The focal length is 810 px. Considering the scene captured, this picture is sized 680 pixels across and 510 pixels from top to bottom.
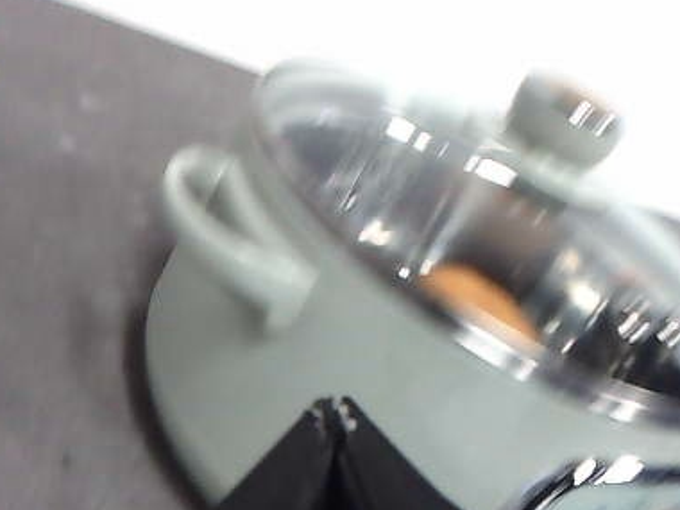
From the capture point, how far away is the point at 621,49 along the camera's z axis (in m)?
0.916

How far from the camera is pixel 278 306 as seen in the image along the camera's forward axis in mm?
261

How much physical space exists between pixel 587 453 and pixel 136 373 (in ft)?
0.676

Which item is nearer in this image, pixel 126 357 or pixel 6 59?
pixel 126 357

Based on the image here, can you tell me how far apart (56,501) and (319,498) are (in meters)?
0.221

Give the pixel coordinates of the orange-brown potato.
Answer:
[480, 303]

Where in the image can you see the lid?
(500, 242)

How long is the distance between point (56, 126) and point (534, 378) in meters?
0.400

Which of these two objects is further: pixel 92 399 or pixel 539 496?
pixel 92 399

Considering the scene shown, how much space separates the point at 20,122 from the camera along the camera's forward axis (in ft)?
1.701

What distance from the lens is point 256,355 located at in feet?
0.908

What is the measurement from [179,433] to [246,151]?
11.0 cm

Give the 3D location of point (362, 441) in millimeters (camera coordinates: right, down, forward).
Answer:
(3, 26, 113)

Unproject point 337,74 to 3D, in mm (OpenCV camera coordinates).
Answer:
(-1, -87, 389)

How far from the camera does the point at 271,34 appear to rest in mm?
808

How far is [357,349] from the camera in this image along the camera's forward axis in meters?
0.255

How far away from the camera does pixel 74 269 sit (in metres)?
0.413

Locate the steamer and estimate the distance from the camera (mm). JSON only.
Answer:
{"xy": [339, 369], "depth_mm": 260}

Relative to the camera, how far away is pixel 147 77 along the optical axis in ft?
2.213

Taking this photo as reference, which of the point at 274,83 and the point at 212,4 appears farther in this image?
the point at 212,4
